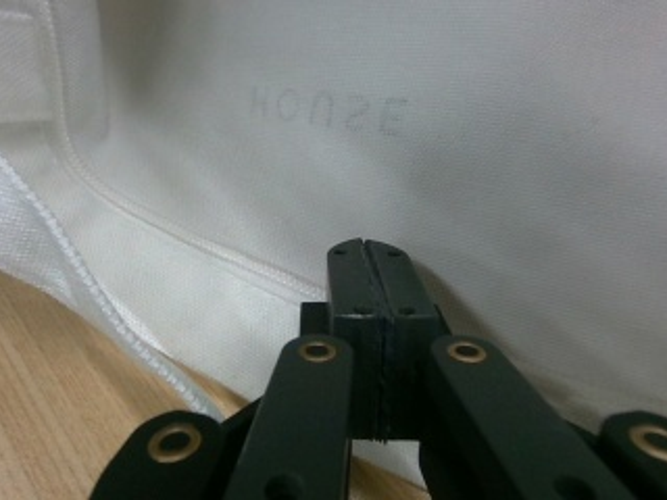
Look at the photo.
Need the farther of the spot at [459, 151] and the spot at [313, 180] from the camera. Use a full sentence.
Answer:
Between the spot at [459, 151] and the spot at [313, 180], the greater distance from the camera belongs to the spot at [313, 180].
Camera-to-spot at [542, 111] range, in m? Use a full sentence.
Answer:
The spot at [542, 111] is at a depth of 0.088 meters.
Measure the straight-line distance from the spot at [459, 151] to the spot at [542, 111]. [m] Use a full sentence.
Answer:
Taking depth into account, the spot at [459, 151] and the spot at [542, 111] are 0.017 meters apart.
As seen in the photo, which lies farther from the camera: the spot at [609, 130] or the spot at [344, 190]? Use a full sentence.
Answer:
From the camera's viewpoint, the farther of the spot at [609, 130] and the spot at [344, 190] is the spot at [344, 190].
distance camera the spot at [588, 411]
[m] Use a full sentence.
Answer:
The spot at [588, 411] lies at roughly 0.097 meters from the camera.
